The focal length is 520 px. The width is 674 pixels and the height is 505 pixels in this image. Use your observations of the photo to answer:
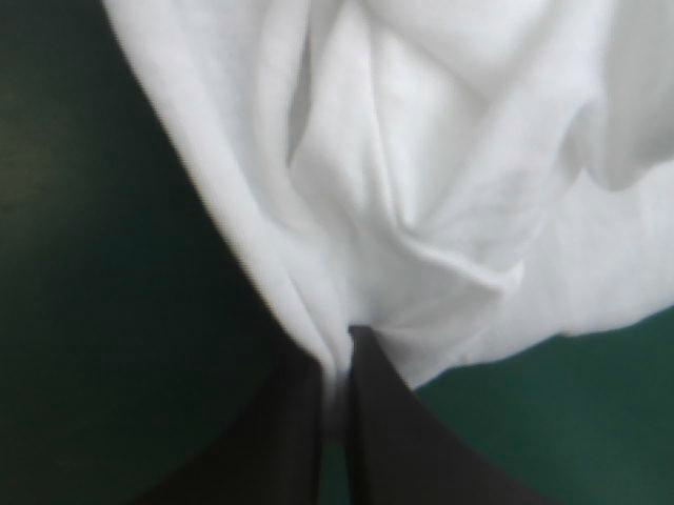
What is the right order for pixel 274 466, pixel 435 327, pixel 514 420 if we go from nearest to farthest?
pixel 274 466
pixel 435 327
pixel 514 420

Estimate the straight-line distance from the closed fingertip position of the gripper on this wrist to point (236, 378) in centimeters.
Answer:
2.5

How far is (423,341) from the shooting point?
112 mm

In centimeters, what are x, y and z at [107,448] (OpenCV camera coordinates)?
(-5.4, 5.3, 12.5)

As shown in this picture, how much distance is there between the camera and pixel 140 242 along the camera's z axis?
0.108 m

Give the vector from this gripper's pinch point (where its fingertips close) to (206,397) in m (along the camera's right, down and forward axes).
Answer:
(-0.031, 0.009, 0.004)

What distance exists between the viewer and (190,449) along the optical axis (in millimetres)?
128

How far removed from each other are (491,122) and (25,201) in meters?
0.089

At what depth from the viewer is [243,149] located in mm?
97

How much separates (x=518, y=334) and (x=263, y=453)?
69mm

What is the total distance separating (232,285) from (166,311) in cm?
1.6

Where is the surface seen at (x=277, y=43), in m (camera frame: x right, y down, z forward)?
(-0.009, -0.031, 0.090)

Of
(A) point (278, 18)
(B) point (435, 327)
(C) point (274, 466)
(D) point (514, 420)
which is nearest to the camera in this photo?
(C) point (274, 466)

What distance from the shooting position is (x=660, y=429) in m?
0.144

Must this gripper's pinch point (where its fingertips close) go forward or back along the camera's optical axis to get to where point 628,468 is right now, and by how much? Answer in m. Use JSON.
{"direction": "forward", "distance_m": 0.028}

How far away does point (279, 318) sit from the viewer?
10.8 centimetres

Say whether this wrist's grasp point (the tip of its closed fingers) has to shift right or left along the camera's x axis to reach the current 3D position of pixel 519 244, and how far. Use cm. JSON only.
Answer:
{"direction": "right", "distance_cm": 3.4}

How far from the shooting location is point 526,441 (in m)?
0.140

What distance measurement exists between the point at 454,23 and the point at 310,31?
0.078ft

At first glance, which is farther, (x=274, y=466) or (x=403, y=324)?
(x=403, y=324)

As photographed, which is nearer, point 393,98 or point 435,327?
point 393,98

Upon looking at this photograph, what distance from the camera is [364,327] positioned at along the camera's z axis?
0.113 meters

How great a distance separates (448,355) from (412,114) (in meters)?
0.057

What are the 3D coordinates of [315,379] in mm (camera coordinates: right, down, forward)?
(-3, 27, 92)

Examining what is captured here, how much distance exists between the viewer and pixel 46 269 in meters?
0.108

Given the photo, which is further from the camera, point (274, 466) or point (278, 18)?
point (278, 18)
